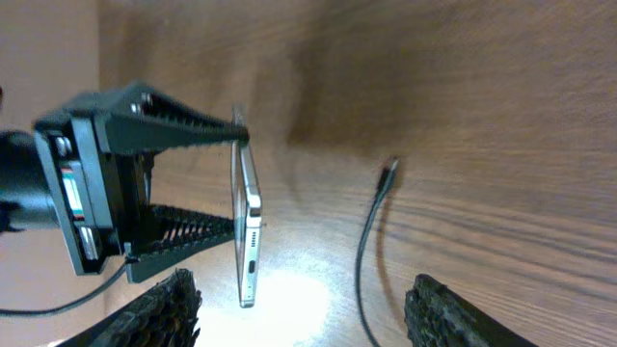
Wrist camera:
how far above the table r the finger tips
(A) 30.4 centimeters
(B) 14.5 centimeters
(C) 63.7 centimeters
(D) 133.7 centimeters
B
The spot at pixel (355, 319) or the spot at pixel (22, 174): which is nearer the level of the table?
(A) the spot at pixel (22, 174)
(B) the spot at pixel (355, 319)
B
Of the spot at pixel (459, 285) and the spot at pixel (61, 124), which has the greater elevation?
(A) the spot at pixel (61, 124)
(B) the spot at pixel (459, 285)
A
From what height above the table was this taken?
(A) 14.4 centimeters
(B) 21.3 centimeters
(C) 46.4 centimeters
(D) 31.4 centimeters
B
